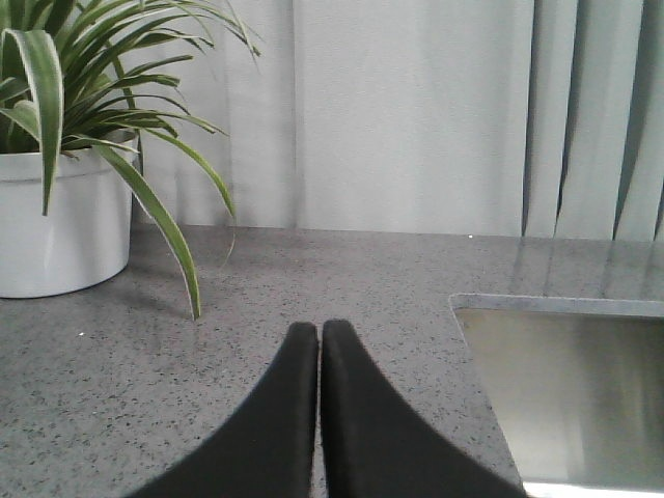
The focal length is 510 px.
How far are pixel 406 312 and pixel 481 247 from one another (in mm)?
204

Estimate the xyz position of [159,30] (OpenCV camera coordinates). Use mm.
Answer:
(-166, -207, 530)

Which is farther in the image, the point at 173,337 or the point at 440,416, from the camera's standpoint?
the point at 173,337

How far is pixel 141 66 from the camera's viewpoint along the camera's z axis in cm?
55.5

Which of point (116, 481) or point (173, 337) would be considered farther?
point (173, 337)

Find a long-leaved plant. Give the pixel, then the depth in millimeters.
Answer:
[93,73], 481 millimeters

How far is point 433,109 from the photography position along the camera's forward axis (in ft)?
2.01

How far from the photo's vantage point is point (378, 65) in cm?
59.8

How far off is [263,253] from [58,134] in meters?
0.30

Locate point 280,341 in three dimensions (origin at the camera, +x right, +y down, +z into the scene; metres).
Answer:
(-0.030, 0.086, 0.398)

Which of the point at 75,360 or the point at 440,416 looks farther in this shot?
the point at 75,360

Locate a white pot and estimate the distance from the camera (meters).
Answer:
[57, 223], 0.457 meters

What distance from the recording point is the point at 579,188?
622 millimetres

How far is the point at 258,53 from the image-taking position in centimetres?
56.4

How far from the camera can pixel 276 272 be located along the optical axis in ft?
1.74

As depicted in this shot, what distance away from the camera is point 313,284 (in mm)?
502

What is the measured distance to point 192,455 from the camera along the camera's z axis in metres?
0.07

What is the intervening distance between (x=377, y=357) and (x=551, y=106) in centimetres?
39.4

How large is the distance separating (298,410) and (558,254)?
57.9 cm
